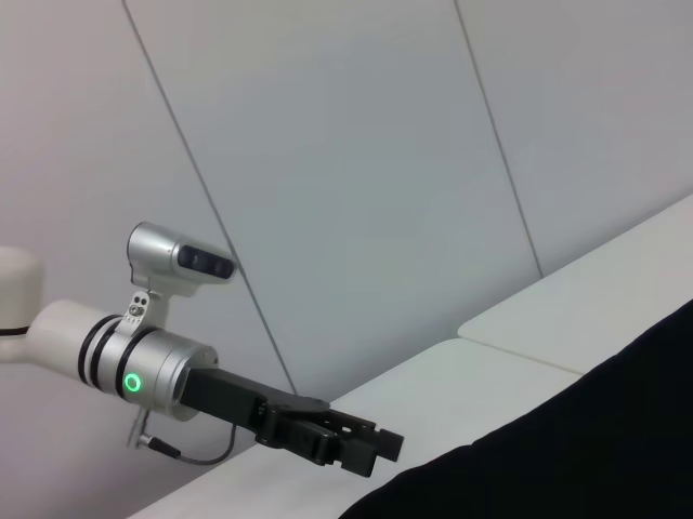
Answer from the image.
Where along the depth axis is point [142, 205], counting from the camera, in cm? About 77.6 cm
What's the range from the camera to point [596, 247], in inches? About 38.6 in
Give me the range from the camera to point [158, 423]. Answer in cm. About 80.7 cm
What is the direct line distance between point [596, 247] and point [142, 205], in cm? About 64.4 cm
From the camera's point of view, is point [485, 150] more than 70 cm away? Yes
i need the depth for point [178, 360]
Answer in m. About 0.511 m
